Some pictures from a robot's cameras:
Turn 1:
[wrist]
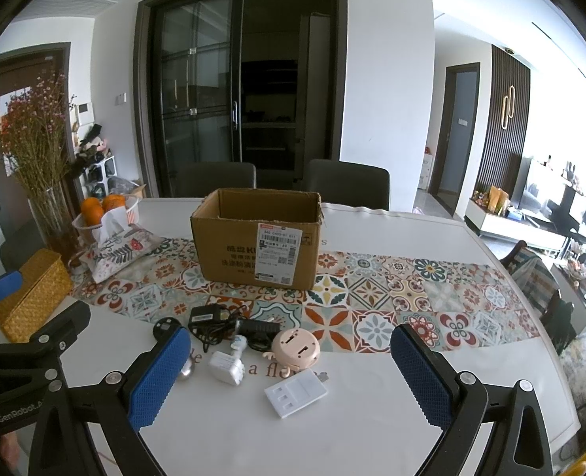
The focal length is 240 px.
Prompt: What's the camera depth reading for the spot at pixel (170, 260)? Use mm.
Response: Around 550mm

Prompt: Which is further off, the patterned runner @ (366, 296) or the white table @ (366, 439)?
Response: The patterned runner

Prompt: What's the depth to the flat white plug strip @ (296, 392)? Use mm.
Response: Around 281mm

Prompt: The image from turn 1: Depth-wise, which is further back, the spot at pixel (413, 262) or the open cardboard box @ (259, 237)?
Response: The spot at pixel (413, 262)

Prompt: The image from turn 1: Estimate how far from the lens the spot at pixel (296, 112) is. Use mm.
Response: Around 1668mm

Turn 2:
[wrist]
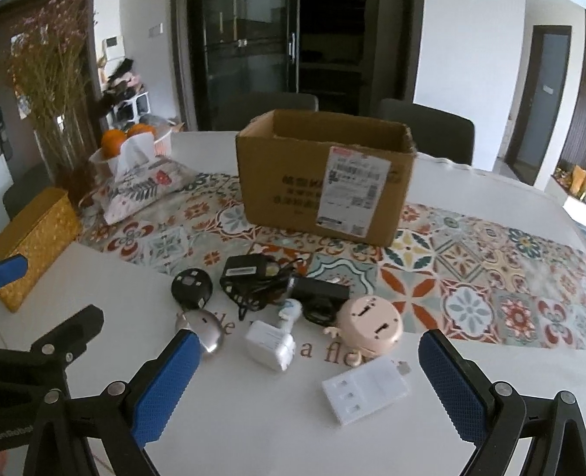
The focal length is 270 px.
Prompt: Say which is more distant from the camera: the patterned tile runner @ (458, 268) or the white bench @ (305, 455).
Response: The patterned tile runner

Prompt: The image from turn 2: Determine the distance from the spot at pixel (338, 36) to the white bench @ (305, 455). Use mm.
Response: Around 2030mm

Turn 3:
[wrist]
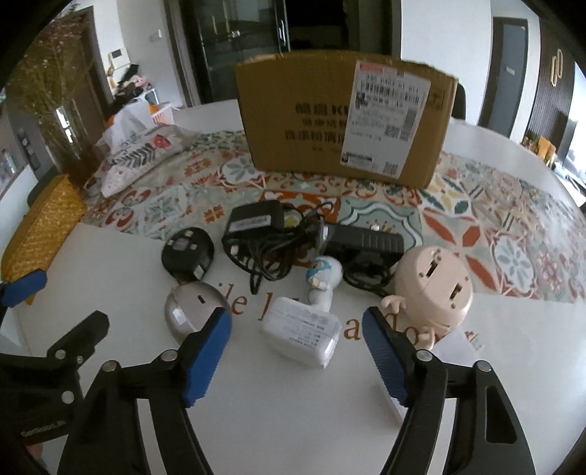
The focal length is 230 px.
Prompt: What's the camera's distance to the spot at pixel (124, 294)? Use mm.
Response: Around 191mm

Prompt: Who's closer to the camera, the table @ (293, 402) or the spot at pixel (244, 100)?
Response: The table @ (293, 402)

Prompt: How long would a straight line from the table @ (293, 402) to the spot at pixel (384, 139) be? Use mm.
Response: Around 253mm

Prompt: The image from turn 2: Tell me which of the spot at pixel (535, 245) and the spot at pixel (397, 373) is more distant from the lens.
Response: The spot at pixel (535, 245)

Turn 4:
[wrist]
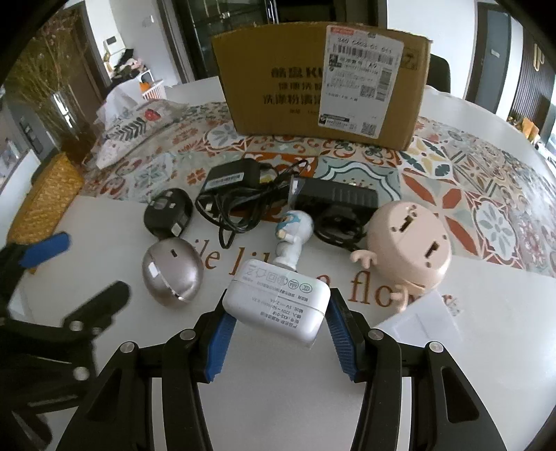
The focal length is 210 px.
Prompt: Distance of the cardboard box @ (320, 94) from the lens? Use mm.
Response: Around 188mm

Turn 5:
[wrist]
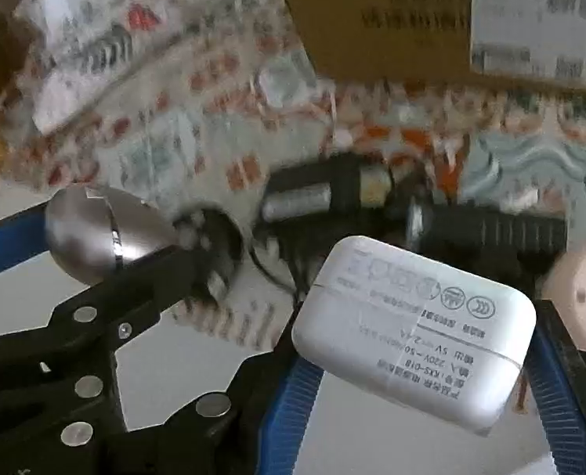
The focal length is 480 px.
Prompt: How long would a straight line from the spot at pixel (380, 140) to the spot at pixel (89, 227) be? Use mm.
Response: Around 194mm

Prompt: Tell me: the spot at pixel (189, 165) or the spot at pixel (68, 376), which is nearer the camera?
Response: The spot at pixel (68, 376)

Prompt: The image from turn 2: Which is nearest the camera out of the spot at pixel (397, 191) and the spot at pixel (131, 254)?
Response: The spot at pixel (397, 191)

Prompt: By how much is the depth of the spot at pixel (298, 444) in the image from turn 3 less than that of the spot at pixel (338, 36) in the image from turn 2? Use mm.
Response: 1320mm

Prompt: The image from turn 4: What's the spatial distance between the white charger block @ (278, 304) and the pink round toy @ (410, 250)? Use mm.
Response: Around 92mm

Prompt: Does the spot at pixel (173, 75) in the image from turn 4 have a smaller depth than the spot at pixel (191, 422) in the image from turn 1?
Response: No

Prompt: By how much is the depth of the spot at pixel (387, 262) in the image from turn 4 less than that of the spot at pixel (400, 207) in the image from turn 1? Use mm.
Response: 1595mm

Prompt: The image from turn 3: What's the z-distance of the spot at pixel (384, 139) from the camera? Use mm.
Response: Around 206mm

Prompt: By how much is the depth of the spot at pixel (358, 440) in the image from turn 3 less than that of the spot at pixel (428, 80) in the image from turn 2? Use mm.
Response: 1051mm

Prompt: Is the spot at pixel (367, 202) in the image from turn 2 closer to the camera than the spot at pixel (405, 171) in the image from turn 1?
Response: Yes

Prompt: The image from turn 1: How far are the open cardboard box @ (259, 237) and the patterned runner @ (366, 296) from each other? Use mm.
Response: Around 244mm

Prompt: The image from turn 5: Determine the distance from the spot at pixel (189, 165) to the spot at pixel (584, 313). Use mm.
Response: Around 274mm

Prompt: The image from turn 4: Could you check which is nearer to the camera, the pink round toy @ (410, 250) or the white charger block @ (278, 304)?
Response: The white charger block

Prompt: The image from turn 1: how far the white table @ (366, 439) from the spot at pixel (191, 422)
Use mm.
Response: Around 238mm

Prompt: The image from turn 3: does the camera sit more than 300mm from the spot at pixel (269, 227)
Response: No

